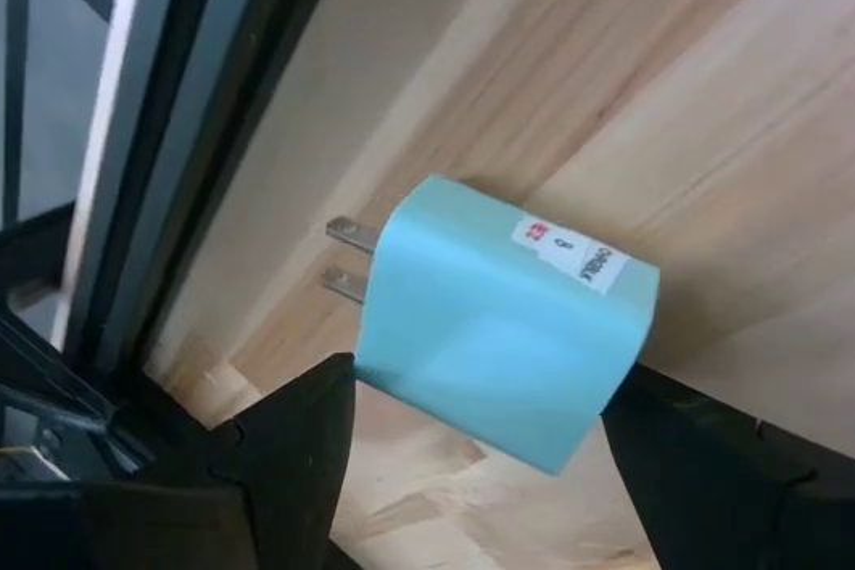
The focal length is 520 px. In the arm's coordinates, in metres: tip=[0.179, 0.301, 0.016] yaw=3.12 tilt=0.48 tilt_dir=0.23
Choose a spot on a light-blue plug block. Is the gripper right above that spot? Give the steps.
Light-blue plug block: at (501, 319)
Where the gripper would land: (481, 376)
Gap right in the image ≈ 0.009 m
Gap up in the image ≈ 0.023 m
Image right, in the arm's axes = (cos(yaw), sin(yaw)) = (cos(3.12), sin(3.12)) = (-1.000, 0.022)
Image up, in the arm's axes = (-sin(yaw), cos(yaw)) = (-0.022, -1.000)
Move = gap right × image right + gap up × image up = 0.009 × (-1.000, 0.022) + 0.023 × (-0.022, -1.000) = (-0.010, -0.023) m
New position = tip + move = (0.179, 0.301) + (-0.010, -0.023) = (0.169, 0.278) m
Distance to move = √((-0.010)² + (-0.023)²) = 0.025 m
Lined up (within 0.02 m)? 0.025 ≥ 0.02, so no
